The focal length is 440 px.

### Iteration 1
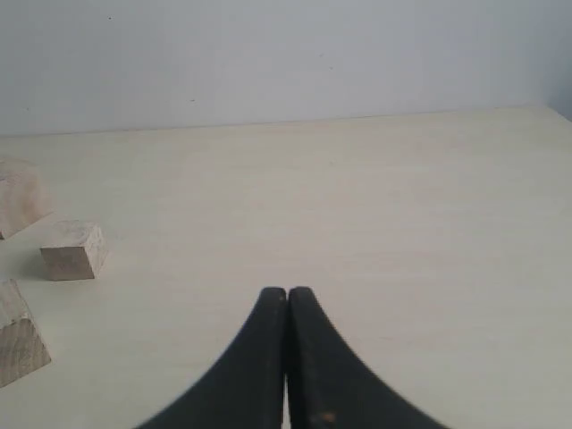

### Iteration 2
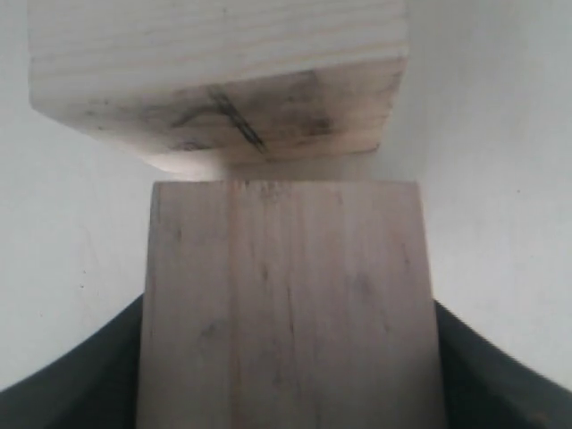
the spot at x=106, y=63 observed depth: 9.4 cm
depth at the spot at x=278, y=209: 9.2 cm
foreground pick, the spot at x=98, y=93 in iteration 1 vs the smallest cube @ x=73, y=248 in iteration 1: The smallest cube @ x=73, y=248 in iteration 1
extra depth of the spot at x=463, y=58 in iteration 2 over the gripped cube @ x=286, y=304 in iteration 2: 7.3 cm
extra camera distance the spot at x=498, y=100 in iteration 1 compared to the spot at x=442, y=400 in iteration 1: 36.9 cm
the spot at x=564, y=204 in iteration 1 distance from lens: 45.8 cm
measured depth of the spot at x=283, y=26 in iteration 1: 58.2 cm
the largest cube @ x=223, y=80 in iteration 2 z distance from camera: 8.9 cm
